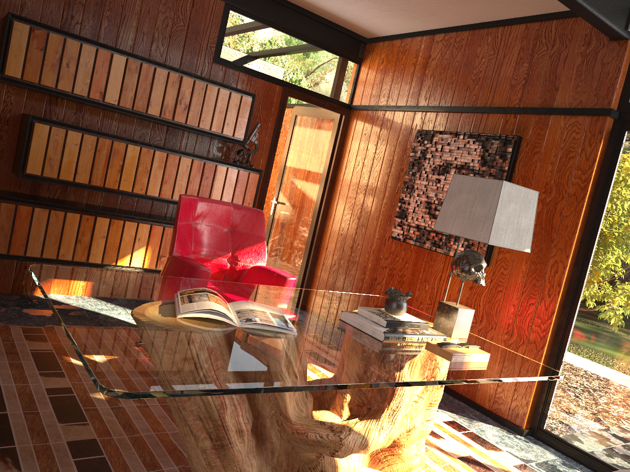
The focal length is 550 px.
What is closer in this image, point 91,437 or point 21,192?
point 91,437

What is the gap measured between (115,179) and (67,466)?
2120mm

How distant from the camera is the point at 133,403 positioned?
2.51 meters

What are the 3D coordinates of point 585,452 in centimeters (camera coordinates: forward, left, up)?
(303, -150, -121)

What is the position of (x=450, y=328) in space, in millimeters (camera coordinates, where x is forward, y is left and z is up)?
(2486, -618, -422)

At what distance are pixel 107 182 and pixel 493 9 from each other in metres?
2.80

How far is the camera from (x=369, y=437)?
221cm

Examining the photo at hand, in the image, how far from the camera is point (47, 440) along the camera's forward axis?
206cm

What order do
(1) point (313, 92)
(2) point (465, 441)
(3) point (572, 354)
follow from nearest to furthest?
(2) point (465, 441) < (3) point (572, 354) < (1) point (313, 92)

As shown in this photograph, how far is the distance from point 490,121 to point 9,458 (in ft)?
10.9

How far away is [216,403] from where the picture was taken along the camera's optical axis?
1.79 meters

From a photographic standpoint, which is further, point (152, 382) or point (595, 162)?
point (595, 162)

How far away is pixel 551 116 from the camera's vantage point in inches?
133

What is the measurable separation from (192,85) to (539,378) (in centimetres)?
291

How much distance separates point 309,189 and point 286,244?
1.95 ft

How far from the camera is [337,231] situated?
4.92 metres

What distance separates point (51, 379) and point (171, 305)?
3.43 feet

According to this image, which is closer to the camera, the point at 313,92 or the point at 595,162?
the point at 595,162

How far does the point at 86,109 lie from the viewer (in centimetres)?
374

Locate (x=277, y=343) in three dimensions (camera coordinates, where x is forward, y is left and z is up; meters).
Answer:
(1.78, 0.12, -0.35)

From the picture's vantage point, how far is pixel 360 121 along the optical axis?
4.87m

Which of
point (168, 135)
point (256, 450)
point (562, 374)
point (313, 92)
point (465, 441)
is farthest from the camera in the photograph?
point (313, 92)

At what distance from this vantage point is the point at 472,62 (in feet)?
12.9
